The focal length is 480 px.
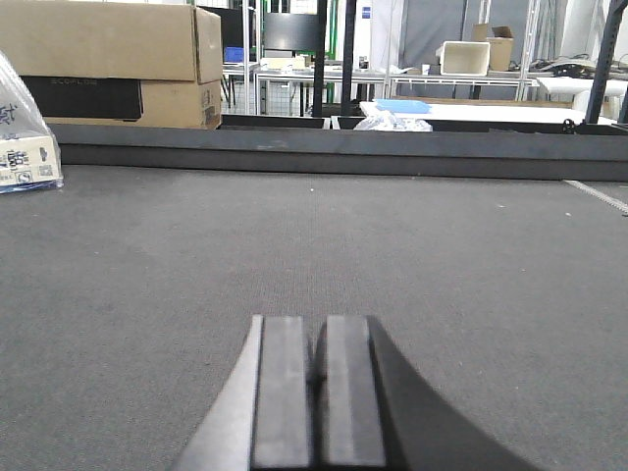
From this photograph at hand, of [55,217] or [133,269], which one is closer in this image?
[133,269]

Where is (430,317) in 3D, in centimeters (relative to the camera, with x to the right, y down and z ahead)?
(11.0, 9.2, 45.5)

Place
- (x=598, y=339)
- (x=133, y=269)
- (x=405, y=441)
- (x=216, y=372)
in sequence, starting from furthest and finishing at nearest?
(x=133, y=269) > (x=598, y=339) > (x=216, y=372) > (x=405, y=441)

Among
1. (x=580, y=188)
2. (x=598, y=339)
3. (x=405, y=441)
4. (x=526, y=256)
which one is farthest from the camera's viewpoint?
(x=580, y=188)

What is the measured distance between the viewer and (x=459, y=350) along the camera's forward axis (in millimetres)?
407

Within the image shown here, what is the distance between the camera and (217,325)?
432 millimetres

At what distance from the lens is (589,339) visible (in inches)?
16.85

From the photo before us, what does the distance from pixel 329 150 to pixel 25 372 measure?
64.2cm

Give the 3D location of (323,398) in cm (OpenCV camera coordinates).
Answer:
(0.2, 3.3, 9.0)

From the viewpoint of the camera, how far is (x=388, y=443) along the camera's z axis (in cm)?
7.7

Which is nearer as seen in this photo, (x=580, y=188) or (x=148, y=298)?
(x=148, y=298)

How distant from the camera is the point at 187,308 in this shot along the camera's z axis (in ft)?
1.505

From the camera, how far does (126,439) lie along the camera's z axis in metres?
0.308

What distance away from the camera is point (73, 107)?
91.3cm

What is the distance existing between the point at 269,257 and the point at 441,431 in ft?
1.646

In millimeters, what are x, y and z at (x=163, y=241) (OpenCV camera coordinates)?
(-184, 28, 602)

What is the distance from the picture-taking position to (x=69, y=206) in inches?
28.11

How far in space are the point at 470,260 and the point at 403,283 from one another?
0.357ft

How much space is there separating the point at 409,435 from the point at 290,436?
0.063 feet

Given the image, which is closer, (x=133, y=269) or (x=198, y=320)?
(x=198, y=320)

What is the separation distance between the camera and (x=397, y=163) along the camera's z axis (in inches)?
35.98

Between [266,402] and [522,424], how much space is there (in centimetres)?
30.4

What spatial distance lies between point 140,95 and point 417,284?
662 mm
